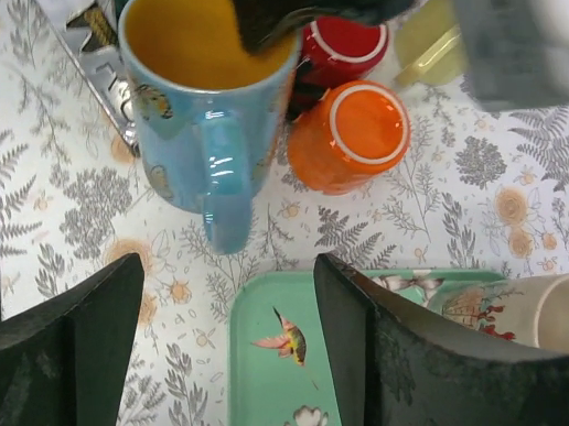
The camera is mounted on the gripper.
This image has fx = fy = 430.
- Which way should the gripper move sideways to bump into the beige mug near column 530, row 310, right or left, from the camera's view?
- right
- Suppose a toy car drives from the beige mug near column 530, row 310 straight to the photo's right side. Does it have to cross the middle of the photo?
- no
